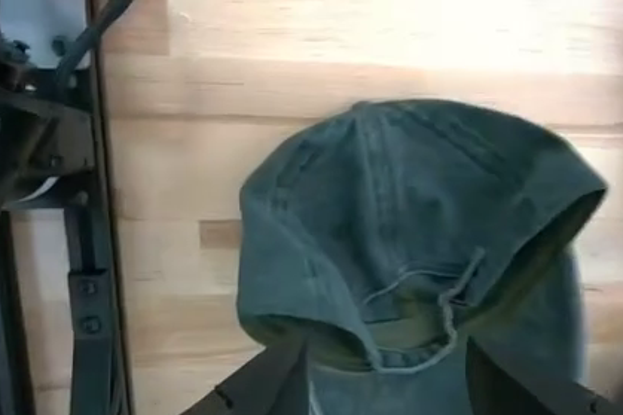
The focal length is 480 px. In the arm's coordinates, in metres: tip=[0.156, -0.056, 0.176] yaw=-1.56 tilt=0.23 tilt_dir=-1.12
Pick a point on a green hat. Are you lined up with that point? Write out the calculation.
Green hat: at (420, 265)
Spot straight below the gripper: (310, 236)
Gap right in the picture ≈ 0.064 m
Gap up in the picture ≈ -0.021 m
Picture right, in the arm's axes = (cos(yaw), sin(yaw)) = (cos(-1.56), sin(-1.56)) = (0.011, -1.000)
Picture up, in the arm's axes = (-sin(yaw), cos(yaw)) = (1.000, 0.011)
Move = gap right · picture right + gap up · picture up = 0.064 · (0.011, -1.000) + (-0.021) · (1.000, 0.011) = (-0.020, -0.064) m
Goal = tip + move = (0.156, -0.056) + (-0.020, -0.064) = (0.136, -0.120) m
Length of the move = √((-0.020)² + (-0.064)²) = 0.067 m
Lined up (within 0.02 m)? 0.067 ≥ 0.02, so no
